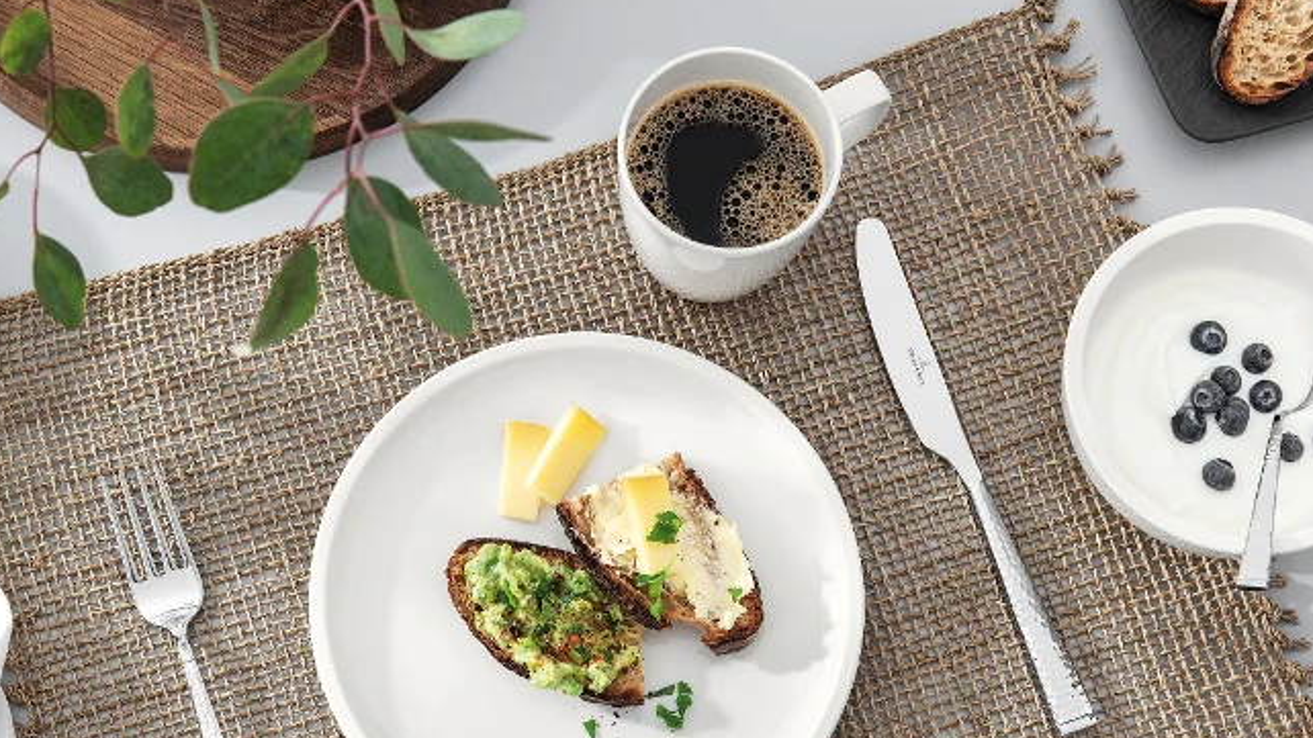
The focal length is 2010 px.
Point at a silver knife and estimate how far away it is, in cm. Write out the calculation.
Location: (958, 452)
Opposite edges: (859, 227), (1080, 726)
Size in pixels = sqrt((1080 - 859)^2 + (726 - 227)^2) = 546 px
Actual size: about 22.6 cm
Distance = focal length * actual size / size in pixels = 2010 * 22.6 / 546 = 83.2 cm
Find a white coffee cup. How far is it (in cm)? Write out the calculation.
Location: (817, 113)
Opposite edges: (655, 277), (857, 72)
Size in pixels = sqrt((857 - 655)^2 + (277 - 72)^2) = 288 px
Actual size: about 11.2 cm
Distance = focal length * actual size / size in pixels = 2010 * 11.2 / 288 = 78.2 cm
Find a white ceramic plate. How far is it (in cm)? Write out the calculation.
Location: (538, 734)
Opposite edges: (313, 563), (853, 669)
Size in pixels = sqrt((853 - 313)^2 + (669 - 563)^2) = 550 px
Actual size: about 22.2 cm
Distance = focal length * actual size / size in pixels = 2010 * 22.2 / 550 = 81.1 cm
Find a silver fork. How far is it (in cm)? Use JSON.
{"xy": [176, 612], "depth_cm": 81.9}
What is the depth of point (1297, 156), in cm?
86.4
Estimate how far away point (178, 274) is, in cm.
84.4
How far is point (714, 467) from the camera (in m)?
0.824
